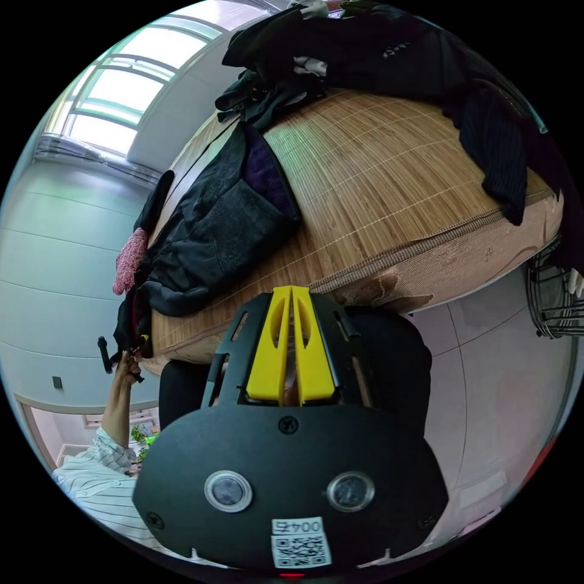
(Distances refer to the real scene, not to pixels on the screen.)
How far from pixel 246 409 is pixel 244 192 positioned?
295mm

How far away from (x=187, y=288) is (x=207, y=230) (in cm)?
12.3

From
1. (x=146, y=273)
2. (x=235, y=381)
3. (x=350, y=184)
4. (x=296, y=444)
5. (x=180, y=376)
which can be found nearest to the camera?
(x=296, y=444)

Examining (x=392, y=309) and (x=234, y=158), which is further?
(x=234, y=158)

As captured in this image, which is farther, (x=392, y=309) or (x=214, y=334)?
(x=214, y=334)

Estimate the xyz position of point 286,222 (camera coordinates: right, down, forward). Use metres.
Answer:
(-0.007, -0.085, 0.188)

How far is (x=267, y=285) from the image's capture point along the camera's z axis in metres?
0.209

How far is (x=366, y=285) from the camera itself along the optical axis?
15.8cm

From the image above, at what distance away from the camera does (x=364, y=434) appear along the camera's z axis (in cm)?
4.0

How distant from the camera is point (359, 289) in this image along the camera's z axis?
0.538 feet

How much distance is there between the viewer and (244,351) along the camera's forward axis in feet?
0.243

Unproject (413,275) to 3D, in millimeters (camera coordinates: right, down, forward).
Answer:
(119, -20, 143)

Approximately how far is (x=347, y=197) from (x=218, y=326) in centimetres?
25.8

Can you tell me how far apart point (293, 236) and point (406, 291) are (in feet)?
0.477

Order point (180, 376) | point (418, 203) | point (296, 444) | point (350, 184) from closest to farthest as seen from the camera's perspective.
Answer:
point (296, 444) → point (418, 203) → point (350, 184) → point (180, 376)

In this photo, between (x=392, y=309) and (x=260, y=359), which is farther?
(x=392, y=309)

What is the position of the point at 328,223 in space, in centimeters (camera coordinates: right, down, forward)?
(3.9, -7.9, 17.4)

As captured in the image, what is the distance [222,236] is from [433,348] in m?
0.792

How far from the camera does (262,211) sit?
0.214 m

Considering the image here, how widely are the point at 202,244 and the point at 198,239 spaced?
0.031 m

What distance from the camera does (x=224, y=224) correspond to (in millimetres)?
258

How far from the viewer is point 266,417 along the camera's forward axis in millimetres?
47

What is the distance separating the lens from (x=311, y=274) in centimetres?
17.9
